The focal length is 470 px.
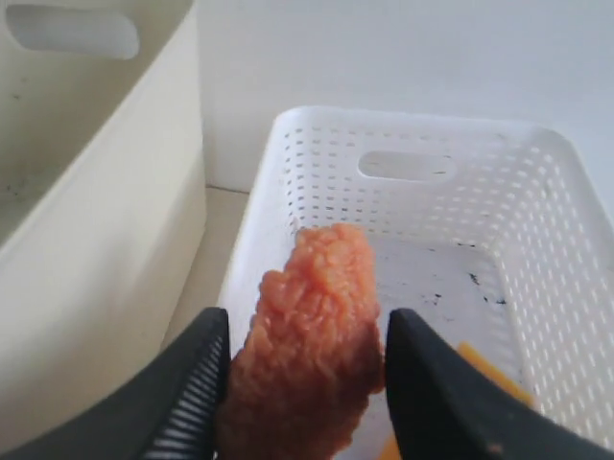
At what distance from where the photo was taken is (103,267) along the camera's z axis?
0.498 feet

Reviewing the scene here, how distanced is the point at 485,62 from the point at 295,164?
0.11 meters

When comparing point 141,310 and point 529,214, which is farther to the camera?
point 529,214

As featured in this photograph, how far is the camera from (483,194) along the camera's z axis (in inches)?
10.36

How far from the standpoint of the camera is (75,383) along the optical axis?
14.6 centimetres

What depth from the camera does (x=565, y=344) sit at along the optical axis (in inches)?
7.97

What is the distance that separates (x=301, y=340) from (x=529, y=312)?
0.599 feet

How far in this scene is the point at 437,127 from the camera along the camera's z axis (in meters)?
0.24

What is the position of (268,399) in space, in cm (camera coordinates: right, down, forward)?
(-0.6, 3.0, 7.6)

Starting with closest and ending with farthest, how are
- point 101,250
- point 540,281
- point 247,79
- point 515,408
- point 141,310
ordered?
point 515,408 < point 101,250 < point 141,310 < point 540,281 < point 247,79

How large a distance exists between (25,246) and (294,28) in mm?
177

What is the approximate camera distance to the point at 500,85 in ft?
0.79

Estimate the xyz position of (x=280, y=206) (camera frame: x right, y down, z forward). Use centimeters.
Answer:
(-1.3, -0.2, 25.1)

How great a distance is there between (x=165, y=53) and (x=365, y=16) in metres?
0.10

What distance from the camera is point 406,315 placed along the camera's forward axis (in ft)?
0.36

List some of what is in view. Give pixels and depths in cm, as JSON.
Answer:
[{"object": "white lattice basket", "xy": [422, 133], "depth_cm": 24.5}]

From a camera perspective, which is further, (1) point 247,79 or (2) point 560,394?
(1) point 247,79

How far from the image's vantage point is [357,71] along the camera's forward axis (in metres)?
0.25
